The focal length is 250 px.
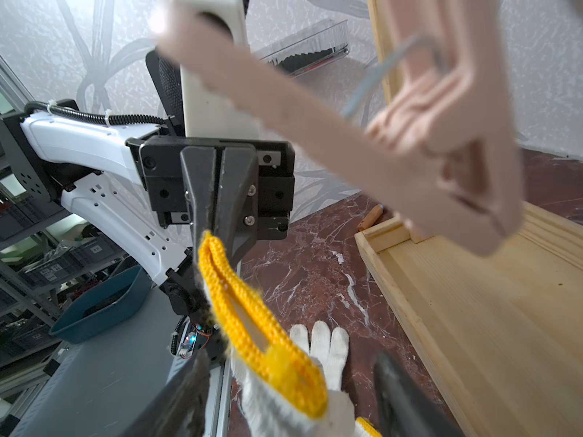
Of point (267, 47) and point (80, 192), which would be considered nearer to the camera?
point (80, 192)

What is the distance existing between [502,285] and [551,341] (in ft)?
0.26

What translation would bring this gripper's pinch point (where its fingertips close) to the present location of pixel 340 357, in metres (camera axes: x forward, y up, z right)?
(0.241, -0.126, 0.067)

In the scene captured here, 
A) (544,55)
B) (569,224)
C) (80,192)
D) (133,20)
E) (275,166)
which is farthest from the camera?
(133,20)

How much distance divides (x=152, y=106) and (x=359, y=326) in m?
0.66

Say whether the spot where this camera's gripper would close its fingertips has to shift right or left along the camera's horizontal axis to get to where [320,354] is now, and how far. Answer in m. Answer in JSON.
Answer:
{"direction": "right", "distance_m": 0.041}

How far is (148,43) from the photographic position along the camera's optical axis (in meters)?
0.56

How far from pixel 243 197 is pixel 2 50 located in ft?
2.62

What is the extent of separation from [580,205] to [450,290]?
0.831 feet

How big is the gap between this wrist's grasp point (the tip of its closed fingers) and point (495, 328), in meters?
0.32

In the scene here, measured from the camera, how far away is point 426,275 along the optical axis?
390mm

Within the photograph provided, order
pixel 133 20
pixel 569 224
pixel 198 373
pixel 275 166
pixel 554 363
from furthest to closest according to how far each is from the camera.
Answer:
1. pixel 133 20
2. pixel 569 224
3. pixel 554 363
4. pixel 275 166
5. pixel 198 373

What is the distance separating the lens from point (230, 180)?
0.449 ft

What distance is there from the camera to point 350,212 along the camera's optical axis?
63.1cm

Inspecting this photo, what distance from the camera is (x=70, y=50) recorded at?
55.0 cm

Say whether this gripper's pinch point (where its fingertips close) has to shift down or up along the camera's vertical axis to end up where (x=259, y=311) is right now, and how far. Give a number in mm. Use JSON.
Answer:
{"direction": "up", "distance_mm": 25}

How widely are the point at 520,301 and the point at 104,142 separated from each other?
1.708 ft

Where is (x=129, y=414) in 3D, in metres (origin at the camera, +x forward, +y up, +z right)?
(0.405, -0.306, -0.270)

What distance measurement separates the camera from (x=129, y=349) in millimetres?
540

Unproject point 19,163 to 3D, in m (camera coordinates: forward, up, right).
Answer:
(0.313, 0.067, -0.351)

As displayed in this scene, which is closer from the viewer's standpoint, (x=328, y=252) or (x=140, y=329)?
(x=328, y=252)

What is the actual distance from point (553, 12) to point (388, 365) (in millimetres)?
688

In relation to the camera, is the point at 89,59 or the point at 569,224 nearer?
the point at 569,224

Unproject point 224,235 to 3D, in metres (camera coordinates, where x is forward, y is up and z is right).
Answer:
(0.114, -0.008, -0.031)

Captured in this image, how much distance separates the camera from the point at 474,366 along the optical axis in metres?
0.27

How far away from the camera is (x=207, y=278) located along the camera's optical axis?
0.09 meters

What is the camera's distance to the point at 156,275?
0.40 m
